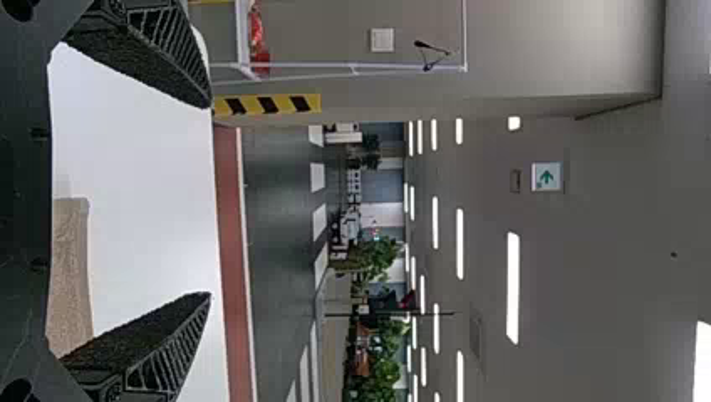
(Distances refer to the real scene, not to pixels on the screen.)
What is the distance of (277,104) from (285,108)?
51 millimetres

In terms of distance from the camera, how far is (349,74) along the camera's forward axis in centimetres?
190.6

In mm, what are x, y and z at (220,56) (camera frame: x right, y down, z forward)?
(-772, -821, 2064)

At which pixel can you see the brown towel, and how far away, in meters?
(69, 277), 0.304 meters

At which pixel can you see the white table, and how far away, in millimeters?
(143, 183), 422 millimeters

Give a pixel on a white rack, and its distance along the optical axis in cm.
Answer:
(243,39), 175.4 cm

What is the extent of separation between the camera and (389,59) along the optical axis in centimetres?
204.9

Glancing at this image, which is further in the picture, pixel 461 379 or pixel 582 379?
pixel 461 379

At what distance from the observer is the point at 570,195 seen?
9.572ft

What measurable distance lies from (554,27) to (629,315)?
1.842 m

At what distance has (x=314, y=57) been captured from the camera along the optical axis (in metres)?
2.072

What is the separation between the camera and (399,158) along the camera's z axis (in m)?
9.159

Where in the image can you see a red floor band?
(230, 233)

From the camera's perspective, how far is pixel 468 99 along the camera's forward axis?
205.8 cm

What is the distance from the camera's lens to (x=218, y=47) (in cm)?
206.2

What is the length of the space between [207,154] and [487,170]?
4.873 metres

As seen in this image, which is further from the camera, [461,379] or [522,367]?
[461,379]

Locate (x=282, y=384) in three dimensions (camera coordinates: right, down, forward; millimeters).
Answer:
(-840, 2129, 4150)

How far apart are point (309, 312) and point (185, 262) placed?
576.3cm

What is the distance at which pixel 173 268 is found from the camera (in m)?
0.481

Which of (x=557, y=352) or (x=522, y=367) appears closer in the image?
(x=557, y=352)
